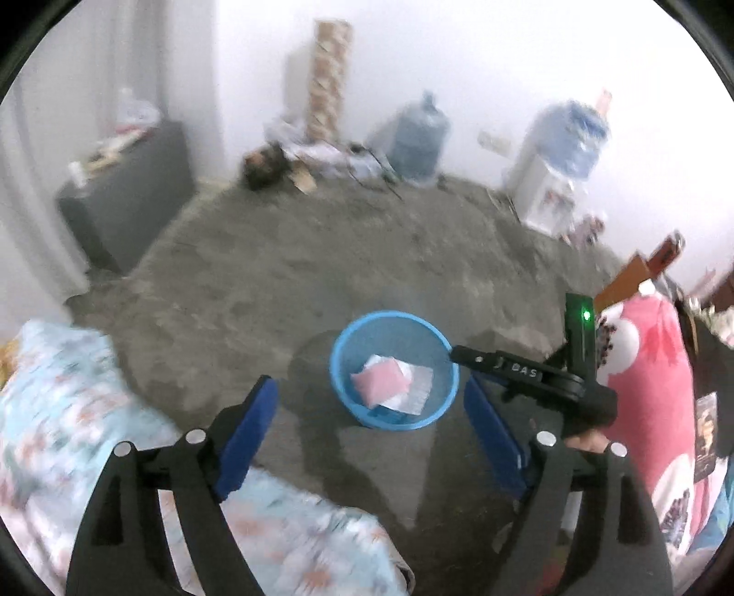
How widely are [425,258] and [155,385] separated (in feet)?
3.298

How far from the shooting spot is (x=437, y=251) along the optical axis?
106.6 centimetres

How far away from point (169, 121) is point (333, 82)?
2.595 feet

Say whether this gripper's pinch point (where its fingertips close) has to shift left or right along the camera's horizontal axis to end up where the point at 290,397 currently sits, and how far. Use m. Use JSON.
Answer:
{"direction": "left", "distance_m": 0.194}

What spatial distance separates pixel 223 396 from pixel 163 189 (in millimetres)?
893

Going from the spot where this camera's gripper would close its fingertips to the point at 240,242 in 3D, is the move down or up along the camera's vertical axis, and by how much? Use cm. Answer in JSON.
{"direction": "up", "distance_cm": 27.9}

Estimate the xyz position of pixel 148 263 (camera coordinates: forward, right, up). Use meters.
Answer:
(0.848, -0.847, 0.173)

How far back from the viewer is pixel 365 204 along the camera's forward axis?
1179mm

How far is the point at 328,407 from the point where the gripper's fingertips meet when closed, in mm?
591

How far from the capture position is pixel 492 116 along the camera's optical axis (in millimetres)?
1123

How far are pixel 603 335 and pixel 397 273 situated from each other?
0.690m

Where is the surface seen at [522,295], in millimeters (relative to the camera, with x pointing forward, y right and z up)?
(1011, 620, 54)

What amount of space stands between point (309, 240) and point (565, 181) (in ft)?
4.063

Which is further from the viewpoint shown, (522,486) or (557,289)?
(557,289)

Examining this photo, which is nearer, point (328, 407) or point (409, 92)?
point (328, 407)

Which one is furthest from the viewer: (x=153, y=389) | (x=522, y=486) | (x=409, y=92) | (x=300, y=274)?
(x=409, y=92)

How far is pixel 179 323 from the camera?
0.739m

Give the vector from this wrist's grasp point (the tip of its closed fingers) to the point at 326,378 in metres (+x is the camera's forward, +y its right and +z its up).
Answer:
(0.586, -0.106, -0.148)

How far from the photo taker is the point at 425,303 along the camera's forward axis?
2.986 feet

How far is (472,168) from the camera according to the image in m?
1.403

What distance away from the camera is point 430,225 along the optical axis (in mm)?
1154

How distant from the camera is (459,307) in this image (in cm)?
92.3

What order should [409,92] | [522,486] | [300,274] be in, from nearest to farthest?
1. [522,486]
2. [300,274]
3. [409,92]

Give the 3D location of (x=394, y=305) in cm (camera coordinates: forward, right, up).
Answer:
(89.0, 8.7, 1.0)

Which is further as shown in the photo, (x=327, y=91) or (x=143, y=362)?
(x=327, y=91)

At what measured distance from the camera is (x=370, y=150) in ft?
4.397

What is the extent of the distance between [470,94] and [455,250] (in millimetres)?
864
